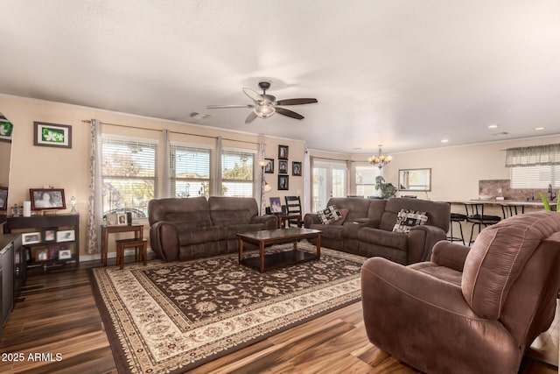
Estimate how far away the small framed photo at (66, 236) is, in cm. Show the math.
Opposite edges: (56, 236), (75, 235)
Actual size ≈ 29.0 cm
Size in the image = sqrt((75 - 56)^2 + (236 - 235)^2) = 19 px
Focal length ≈ 280 px
Depth = focal length * actual size / size in the image = 280 * 29.0 / 19 = 427.4 cm
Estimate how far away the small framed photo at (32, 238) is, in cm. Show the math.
Opposite edges: (21, 239), (41, 237)
Actual size ≈ 27.4 cm
Size in the image = sqrt((41 - 21)^2 + (239 - 237)^2) = 20 px
Depth = focal length * actual size / size in the image = 280 * 27.4 / 20 = 383.6 cm
